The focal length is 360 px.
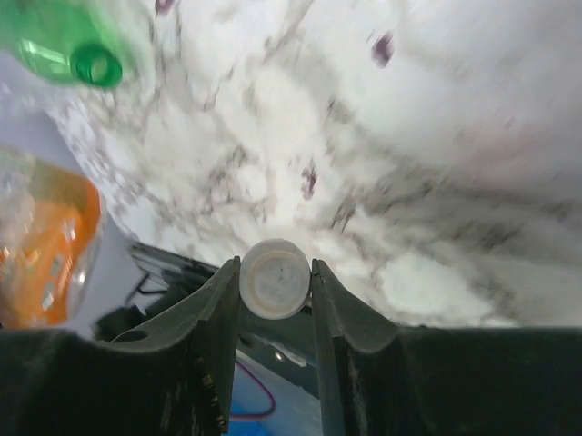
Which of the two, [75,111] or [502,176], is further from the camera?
[75,111]

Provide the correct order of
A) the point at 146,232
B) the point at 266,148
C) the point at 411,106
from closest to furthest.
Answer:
the point at 411,106 → the point at 266,148 → the point at 146,232

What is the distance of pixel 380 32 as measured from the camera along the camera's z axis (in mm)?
123

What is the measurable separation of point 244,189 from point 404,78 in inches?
5.91

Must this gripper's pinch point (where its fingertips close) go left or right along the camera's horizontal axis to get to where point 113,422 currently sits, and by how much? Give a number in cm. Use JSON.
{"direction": "left", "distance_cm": 1.8}

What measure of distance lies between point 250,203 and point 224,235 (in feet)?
0.271

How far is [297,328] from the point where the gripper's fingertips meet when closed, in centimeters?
18.4

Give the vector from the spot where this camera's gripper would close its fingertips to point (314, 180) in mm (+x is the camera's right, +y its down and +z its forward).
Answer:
(17, -41, 43)

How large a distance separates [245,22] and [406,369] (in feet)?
0.569

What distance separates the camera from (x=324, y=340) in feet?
0.304

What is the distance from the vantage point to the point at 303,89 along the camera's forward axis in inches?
6.45

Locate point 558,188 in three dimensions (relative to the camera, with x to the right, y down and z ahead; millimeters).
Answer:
(82, -10, 109)

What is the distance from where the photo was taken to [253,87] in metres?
0.188

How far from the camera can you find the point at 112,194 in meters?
0.588

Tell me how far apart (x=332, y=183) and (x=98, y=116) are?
0.355 metres

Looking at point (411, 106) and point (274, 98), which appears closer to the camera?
point (411, 106)

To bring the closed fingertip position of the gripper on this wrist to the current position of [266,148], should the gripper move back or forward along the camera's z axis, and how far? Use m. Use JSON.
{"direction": "forward", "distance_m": 0.059}

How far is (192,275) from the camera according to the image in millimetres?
447

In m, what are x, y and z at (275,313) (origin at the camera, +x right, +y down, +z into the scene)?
(-0.007, 0.034, 0.129)

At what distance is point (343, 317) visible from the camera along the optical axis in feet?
0.275

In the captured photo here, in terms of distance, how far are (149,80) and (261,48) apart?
0.140 meters

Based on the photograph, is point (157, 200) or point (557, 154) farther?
point (157, 200)

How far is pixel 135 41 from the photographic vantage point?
0.835 ft

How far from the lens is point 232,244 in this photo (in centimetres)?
32.4

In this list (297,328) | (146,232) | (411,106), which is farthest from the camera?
(146,232)

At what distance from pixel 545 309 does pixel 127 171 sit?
450mm

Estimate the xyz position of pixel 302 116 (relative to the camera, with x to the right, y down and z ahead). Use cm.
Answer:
(0.4, -5.1, 17.4)
